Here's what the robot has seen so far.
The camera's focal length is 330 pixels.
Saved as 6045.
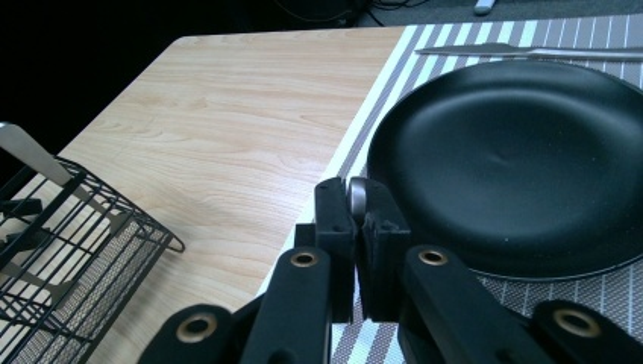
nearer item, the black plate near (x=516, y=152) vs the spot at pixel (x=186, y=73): the black plate near (x=516, y=152)
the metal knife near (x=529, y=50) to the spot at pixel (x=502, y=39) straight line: 40 mm
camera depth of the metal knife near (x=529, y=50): 334 mm
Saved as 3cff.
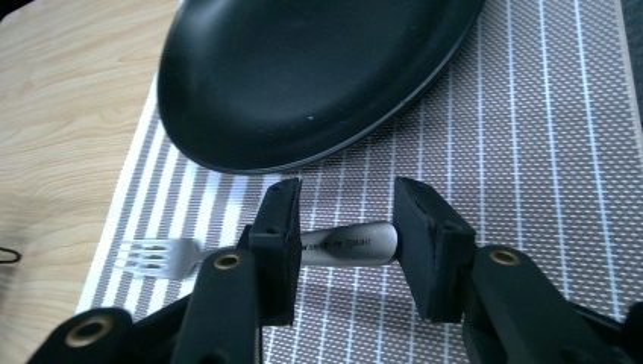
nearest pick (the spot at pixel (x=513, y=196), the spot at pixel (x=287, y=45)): the spot at pixel (x=513, y=196)
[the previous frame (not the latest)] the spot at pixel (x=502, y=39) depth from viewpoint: 363 mm
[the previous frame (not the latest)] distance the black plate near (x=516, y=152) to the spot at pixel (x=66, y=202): 560 mm
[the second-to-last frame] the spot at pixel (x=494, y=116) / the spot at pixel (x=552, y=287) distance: 151 mm
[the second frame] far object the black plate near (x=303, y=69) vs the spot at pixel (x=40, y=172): the spot at pixel (x=40, y=172)
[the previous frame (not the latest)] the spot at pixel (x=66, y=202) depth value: 465 mm
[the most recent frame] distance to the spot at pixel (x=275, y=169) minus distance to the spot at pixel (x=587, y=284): 39 mm
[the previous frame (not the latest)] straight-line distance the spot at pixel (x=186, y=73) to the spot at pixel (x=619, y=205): 589 mm
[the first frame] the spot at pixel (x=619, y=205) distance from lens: 215 mm
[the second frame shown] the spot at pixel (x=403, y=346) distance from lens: 129 mm
